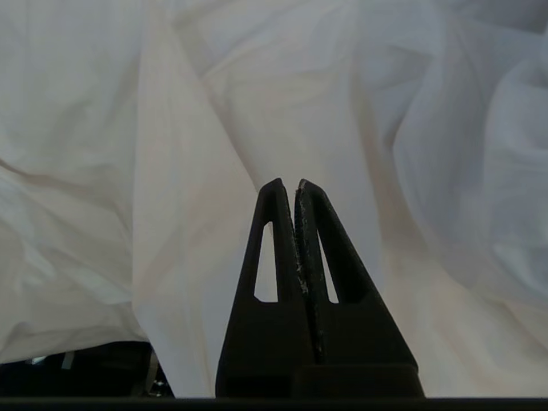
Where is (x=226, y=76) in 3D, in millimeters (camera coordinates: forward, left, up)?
(210, 27, 74)

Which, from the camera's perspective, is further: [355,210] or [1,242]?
[1,242]

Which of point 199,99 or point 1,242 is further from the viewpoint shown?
point 1,242

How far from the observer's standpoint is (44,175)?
27.4cm

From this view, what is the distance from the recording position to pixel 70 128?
253 millimetres

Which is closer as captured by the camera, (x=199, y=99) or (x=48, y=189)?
(x=199, y=99)

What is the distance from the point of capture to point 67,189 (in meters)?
0.280

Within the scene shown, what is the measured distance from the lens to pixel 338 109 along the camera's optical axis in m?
0.212

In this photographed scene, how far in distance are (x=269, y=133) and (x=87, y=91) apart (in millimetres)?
128

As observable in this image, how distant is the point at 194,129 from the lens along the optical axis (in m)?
0.193

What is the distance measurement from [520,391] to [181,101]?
0.247 m

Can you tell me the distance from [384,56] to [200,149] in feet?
0.372

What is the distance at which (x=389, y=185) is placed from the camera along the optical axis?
20.3 cm

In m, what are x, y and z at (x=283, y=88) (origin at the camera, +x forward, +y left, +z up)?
(0.211, -0.005, 0.067)

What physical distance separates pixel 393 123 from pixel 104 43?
179 millimetres

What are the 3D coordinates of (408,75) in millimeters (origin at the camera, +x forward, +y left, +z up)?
(197, -72, 69)

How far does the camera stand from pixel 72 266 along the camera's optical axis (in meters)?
0.297

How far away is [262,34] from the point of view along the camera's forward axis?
0.214 metres

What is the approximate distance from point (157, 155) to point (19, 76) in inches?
5.26

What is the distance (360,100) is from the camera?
0.211 m

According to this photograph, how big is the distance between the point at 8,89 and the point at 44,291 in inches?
7.25
